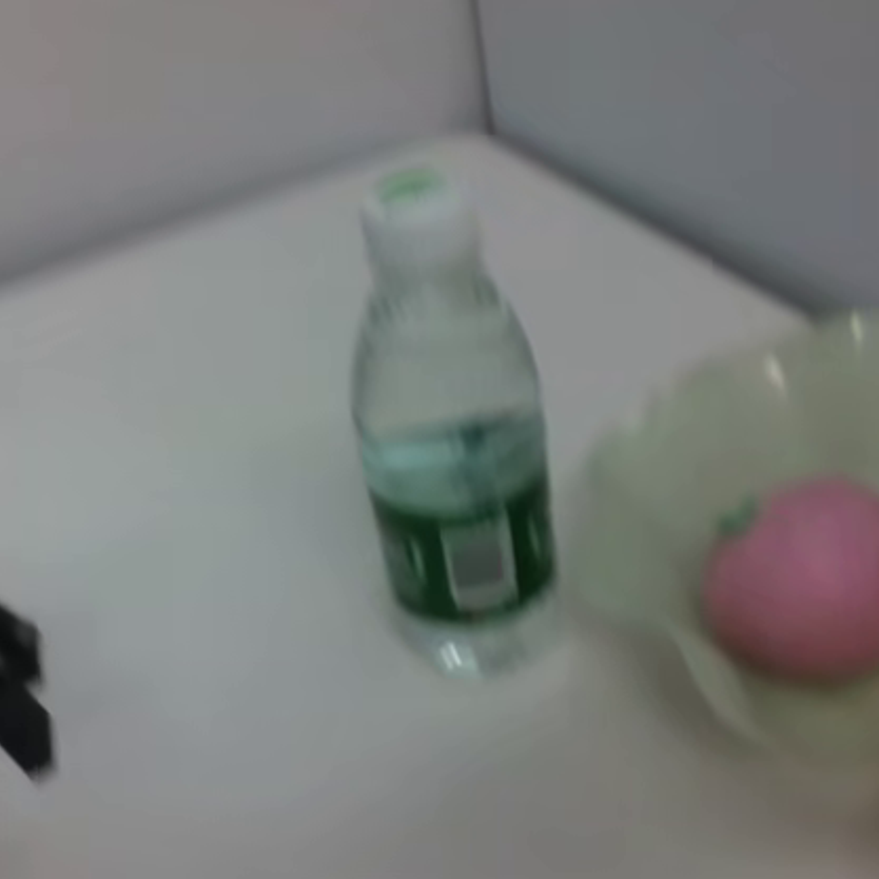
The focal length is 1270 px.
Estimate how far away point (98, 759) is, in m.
0.45
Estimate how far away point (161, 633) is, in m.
0.49
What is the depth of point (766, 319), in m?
0.59
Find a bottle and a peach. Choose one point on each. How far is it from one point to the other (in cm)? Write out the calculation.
Bottle: pixel (456, 485), depth ≈ 38.9 cm
Peach: pixel (814, 580), depth ≈ 38.5 cm
Difference in the image plane ≈ 11.0 cm
Depth difference = 38.9 − 38.5 = 0.4 cm
Total distance = √(difference in the image plane² + depth difference²) = √(11.0² + 0.4²) = 11.0 cm
